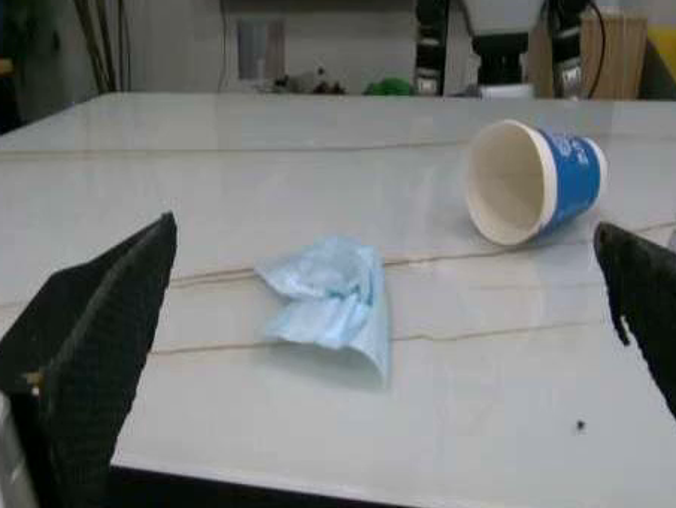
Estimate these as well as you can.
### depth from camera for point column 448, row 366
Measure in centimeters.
31.2 centimeters

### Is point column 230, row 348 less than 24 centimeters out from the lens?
no

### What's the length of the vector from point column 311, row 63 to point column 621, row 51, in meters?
1.429 meters

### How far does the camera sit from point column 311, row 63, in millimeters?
2494 millimeters

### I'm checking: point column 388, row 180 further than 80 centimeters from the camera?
no

